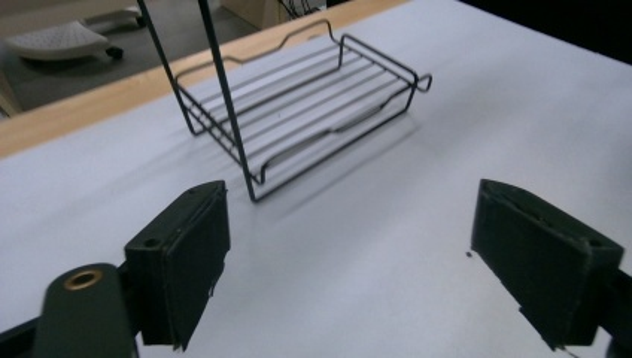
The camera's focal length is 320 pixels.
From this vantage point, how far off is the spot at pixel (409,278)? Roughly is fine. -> 0.22 metres
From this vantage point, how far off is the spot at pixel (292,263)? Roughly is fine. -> 0.23 metres
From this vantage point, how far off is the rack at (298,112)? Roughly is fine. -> 0.34 metres
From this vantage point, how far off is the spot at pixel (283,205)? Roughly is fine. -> 0.26 metres
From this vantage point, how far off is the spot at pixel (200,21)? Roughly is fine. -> 1.79 metres
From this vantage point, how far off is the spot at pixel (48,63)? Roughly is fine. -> 1.46 metres
